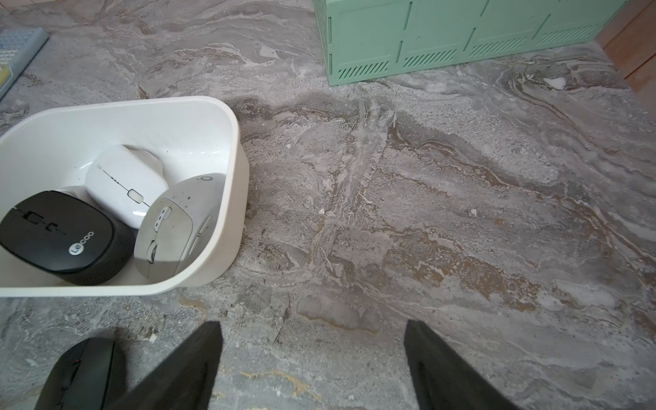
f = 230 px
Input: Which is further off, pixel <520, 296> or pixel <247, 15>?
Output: pixel <247, 15>
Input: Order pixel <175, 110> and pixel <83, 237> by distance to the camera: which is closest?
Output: pixel <83, 237>
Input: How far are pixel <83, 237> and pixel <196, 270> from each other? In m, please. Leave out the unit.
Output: 0.129
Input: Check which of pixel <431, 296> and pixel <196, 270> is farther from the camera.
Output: pixel <431, 296>
